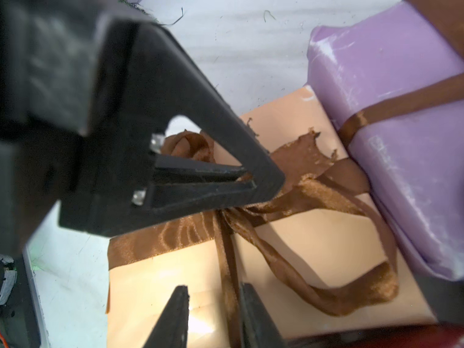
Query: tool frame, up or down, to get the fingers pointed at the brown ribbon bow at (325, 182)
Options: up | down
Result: up
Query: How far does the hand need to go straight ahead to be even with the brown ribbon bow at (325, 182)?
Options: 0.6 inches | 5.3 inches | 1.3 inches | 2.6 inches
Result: 1.3 inches
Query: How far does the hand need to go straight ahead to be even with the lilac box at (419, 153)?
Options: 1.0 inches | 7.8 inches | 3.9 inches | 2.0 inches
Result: 1.0 inches
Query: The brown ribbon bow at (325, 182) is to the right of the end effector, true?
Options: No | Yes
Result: Yes
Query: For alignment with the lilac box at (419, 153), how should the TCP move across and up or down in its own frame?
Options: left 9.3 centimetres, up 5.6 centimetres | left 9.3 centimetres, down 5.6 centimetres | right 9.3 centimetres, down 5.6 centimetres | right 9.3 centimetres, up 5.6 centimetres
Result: right 9.3 centimetres, up 5.6 centimetres
